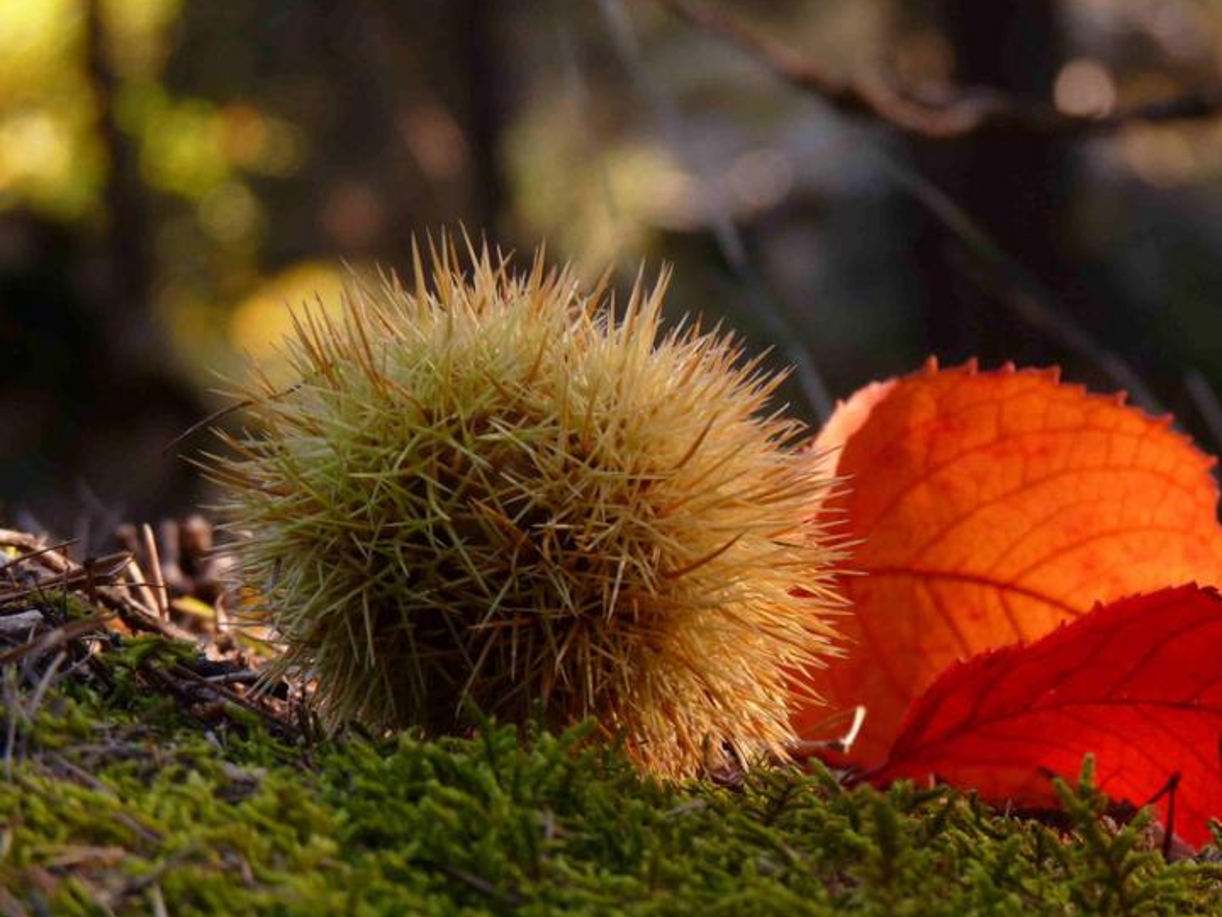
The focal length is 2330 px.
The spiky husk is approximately 0.063 metres in width.
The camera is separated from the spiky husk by 0.230 metres.
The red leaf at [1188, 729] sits 0.241 metres from the camera.
